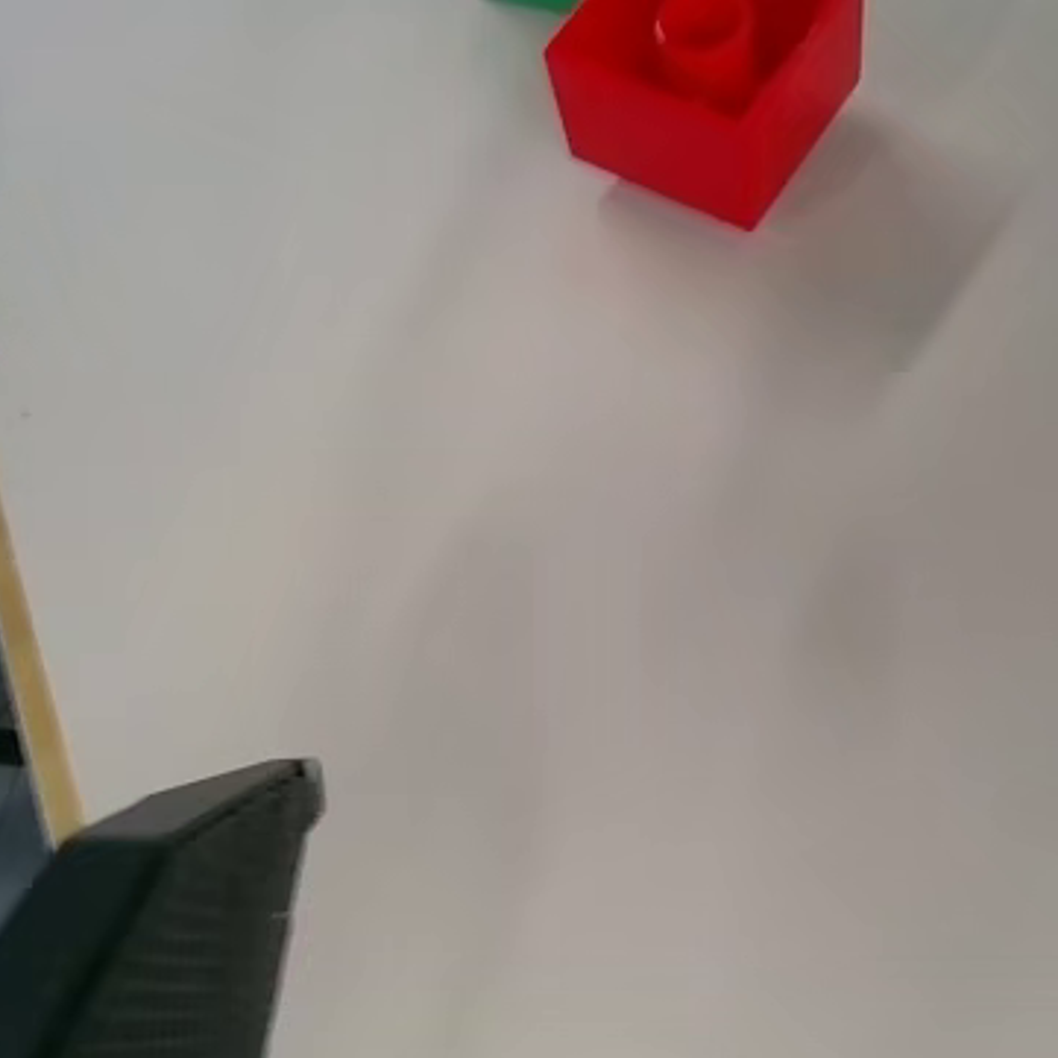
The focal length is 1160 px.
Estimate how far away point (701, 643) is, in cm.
16.2
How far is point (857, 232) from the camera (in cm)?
17.9
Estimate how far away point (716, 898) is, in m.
0.150
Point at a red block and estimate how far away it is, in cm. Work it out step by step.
Location: (698, 98)
Opposite edges: (561, 112), (836, 112)
Size in the image = 836 − 561 = 275 px
Real size ≈ 4.3 cm
Depth = focal length × real size / size in the image = 1160 × 4.3 / 275 = 18.1 cm
